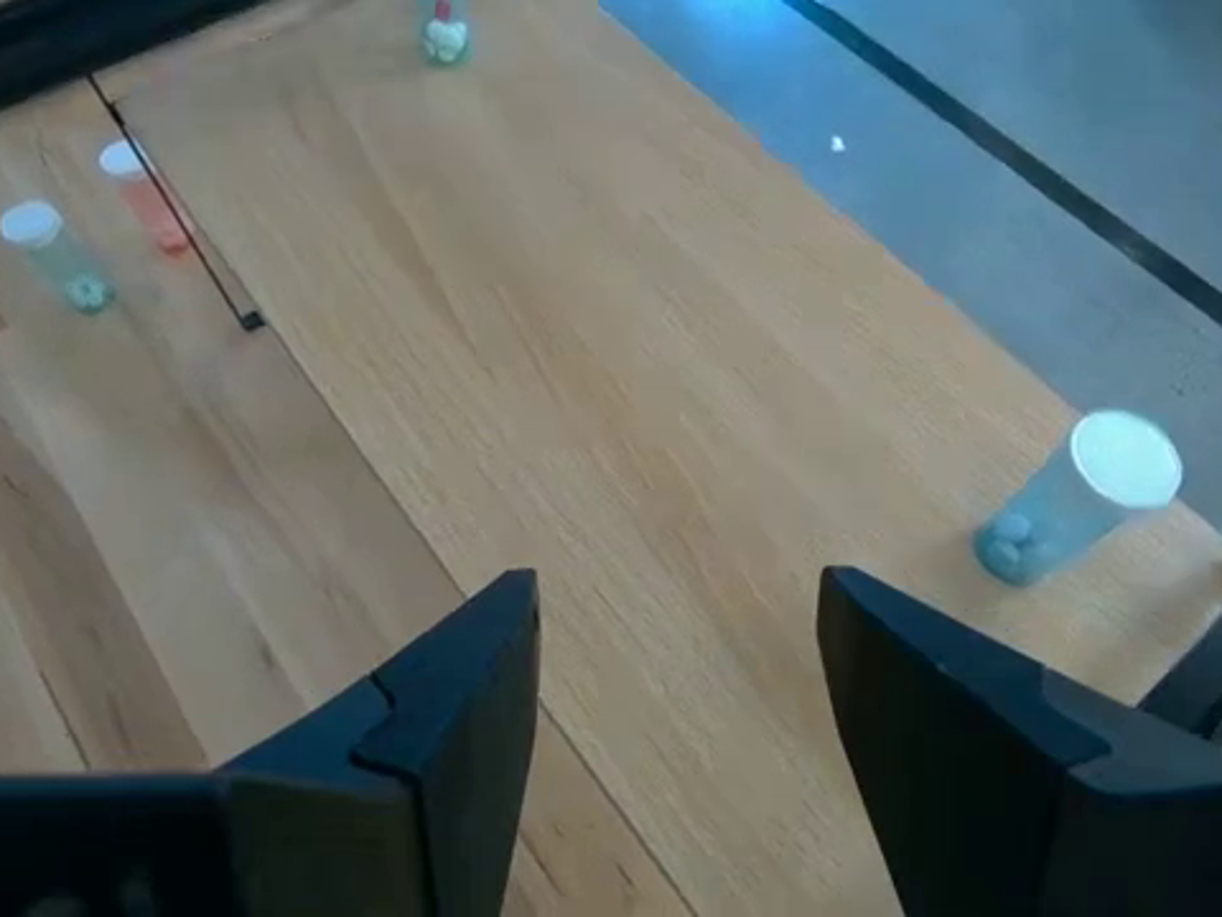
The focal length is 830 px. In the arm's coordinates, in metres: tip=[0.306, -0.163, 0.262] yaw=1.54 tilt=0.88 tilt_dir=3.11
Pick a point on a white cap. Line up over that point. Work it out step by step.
White cap: at (1126, 459)
Spot straight below the gripper: (651, 767)
Error right in the picture ≈ 0.111 m
Error up in the picture ≈ 0.059 m
Picture right, in the arm's axes = (cos(yaw), sin(yaw)) = (cos(1.54), sin(1.54)) = (0.031, 1.000)
Picture up, in the arm's axes = (-sin(yaw), cos(yaw)) = (-1.000, 0.031)
Move = error right × picture right + error up × picture up = 0.111 × (0.031, 1.000) + 0.059 × (-1.000, 0.031) = (-0.056, 0.113) m
New position = tip + move = (0.306, -0.163) + (-0.056, 0.113) = (0.250, -0.050) m
Length of the move = √((-0.056)² + 0.113²) = 0.126 m
Lined up before moving (within 0.02 m)? 0.126 ≥ 0.02, so no
